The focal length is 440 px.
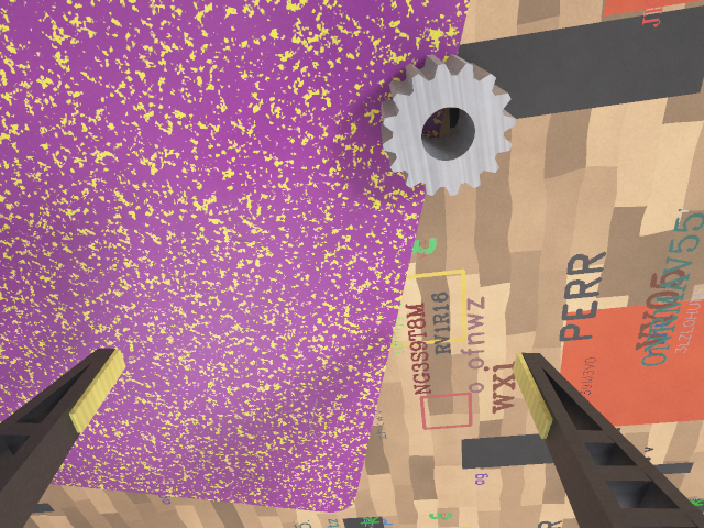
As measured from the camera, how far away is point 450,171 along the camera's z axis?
11.5 cm

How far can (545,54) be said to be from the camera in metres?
0.120

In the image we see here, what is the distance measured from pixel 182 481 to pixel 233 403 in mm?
67

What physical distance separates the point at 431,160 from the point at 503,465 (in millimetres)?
165

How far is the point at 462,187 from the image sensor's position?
0.459ft

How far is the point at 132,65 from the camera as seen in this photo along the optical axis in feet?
0.407

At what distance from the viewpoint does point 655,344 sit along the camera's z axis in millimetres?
170

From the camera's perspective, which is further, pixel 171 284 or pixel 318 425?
pixel 318 425

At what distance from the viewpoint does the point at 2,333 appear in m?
0.176

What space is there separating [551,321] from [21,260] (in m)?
0.195

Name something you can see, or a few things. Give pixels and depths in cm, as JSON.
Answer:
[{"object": "gear", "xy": [455, 146], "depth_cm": 11.9}]

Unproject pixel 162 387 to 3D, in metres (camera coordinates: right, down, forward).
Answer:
(-0.081, 0.053, 0.189)

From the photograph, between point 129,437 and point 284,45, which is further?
point 129,437

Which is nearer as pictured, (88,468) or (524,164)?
(524,164)

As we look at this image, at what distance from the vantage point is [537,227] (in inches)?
5.76

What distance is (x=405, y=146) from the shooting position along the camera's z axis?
11.2 cm

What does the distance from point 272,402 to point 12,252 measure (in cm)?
11.3

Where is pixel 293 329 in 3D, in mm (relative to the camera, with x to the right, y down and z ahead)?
(-23, 25, 171)
